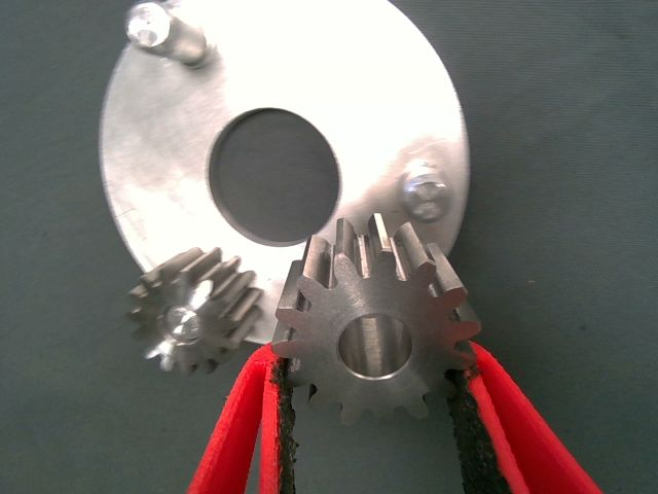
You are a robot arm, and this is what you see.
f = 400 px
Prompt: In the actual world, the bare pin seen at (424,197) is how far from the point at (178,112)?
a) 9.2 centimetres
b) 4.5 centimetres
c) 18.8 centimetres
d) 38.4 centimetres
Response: a)

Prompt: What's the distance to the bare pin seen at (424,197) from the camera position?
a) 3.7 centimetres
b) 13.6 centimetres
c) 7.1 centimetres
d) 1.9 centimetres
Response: b)

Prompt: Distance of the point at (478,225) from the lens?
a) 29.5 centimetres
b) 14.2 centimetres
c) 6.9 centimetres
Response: b)

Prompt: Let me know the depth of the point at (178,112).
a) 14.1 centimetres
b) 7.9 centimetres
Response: a)

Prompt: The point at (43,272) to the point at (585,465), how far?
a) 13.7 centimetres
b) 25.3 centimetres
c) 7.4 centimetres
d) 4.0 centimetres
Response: b)

